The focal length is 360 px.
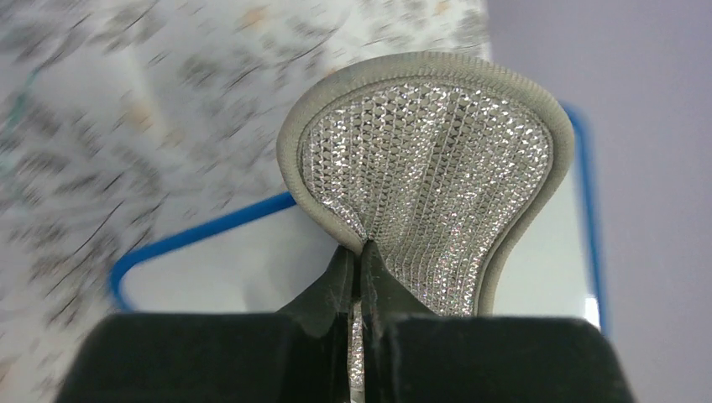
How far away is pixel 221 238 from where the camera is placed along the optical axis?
0.214 metres

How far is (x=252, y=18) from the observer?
213mm

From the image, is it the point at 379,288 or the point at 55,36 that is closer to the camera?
the point at 379,288

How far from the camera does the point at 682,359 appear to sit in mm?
431

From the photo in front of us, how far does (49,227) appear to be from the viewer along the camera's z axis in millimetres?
161

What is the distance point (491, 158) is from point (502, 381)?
0.362 ft

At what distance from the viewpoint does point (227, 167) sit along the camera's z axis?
0.695ft

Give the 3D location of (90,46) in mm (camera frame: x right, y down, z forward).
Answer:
(-124, -73, 165)

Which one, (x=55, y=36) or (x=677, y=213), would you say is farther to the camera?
(x=677, y=213)

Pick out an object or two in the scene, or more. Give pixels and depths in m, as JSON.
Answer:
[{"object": "whiteboard", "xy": [227, 269], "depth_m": 0.217}]

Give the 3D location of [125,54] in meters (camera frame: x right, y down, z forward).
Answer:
(-0.113, -0.073, 0.174)

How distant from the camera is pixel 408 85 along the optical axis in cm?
11.2

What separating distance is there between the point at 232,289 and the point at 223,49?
0.140 m

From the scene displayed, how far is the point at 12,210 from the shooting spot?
6.02 inches

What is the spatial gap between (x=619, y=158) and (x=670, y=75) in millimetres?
90

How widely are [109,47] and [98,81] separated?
1.7cm

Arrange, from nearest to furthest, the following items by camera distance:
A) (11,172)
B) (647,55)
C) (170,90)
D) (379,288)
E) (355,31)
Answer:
(379,288), (11,172), (170,90), (355,31), (647,55)

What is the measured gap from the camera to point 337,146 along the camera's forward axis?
0.383 ft
